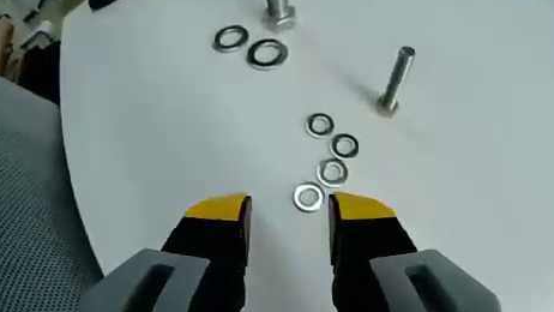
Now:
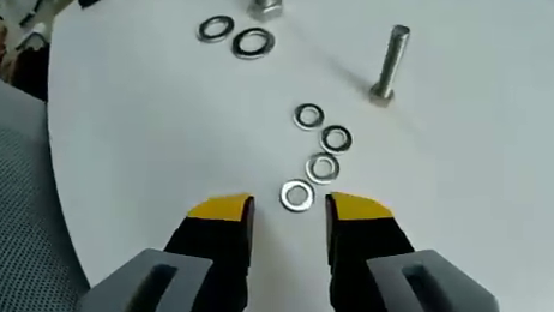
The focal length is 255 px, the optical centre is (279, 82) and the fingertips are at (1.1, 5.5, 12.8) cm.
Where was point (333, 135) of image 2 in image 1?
[343, 142]
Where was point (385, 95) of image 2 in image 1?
[390, 107]
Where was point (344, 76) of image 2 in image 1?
[354, 87]
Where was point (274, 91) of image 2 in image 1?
[286, 101]
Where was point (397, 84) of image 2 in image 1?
[402, 96]
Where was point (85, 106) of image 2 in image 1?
[100, 111]
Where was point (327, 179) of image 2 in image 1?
[336, 183]
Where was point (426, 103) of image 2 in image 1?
[428, 114]
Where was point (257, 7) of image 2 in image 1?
[271, 19]
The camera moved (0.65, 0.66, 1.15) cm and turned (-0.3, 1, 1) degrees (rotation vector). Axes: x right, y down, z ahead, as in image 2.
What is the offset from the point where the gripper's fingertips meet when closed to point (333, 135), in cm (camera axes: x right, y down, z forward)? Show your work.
In image 1: (343, 142)
Lens distortion: small
Corrected for the turn = (343, 142) rotated by (0.3, -1, -1) degrees = (339, 139)
Shift in x = 339 − 333 = 6 px, too small to triangulate
Depth by eye ≈ 15.2 cm
Right of the camera = (x − centre x) × depth / focal length = (333 − 279) × 15.2 / 255 = 3.2 cm
Down from the camera = (y − centre y) × depth / focal length = (135 − 82) × 15.2 / 255 = 3.2 cm
Offset = (right, down, depth) − fingertips = (3.2, 3.2, 15.2) − (1.1, 5.5, 12.8) = (2.1, -2.3, 2.4) cm
Is that point where the fingertips would close? no
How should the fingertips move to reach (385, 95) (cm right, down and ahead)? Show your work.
In image 1: (390, 107)
Lens distortion: small
Corrected for the turn = (390, 107) rotated by (0.3, -1, -1) degrees = (385, 104)
Shift in y = 104 − 95 = 9 px, too small to triangulate
Depth by eye ≈ 15.6 cm
Right of the camera ≈ 6.9 cm
Down from the camera ≈ 0.8 cm
Offset = (right, down, depth) − fingertips = (6.9, 0.8, 15.6) − (1.1, 5.5, 12.8) = (5.8, -4.7, 2.8) cm
Is that point where the fingertips would close? no
